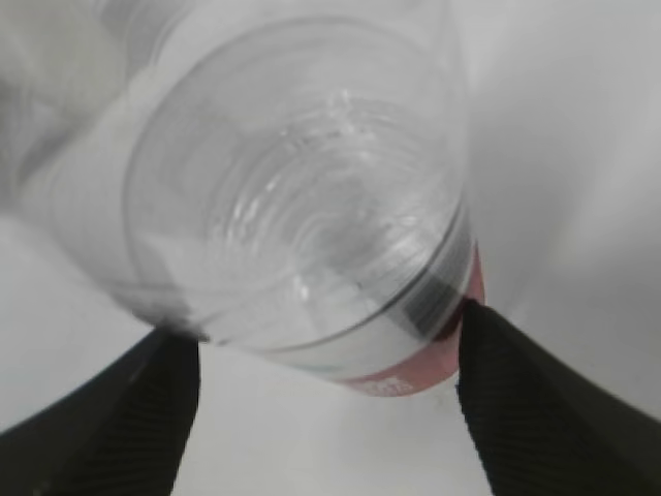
Along the viewing direction, how far away is the surface at (247, 472) in cm?
19.4
What's farther from the viewpoint: the surface at (271, 412) or the surface at (4, 375)?
surface at (4, 375)
Does the camera see the surface at (146, 349) at a greater distance than the surface at (263, 354)?
no
Is the surface at (109, 319) at a shallower depth than the surface at (628, 112)?
no
how far apart the surface at (146, 349) and the surface at (628, 112)
Use cm.
19.8
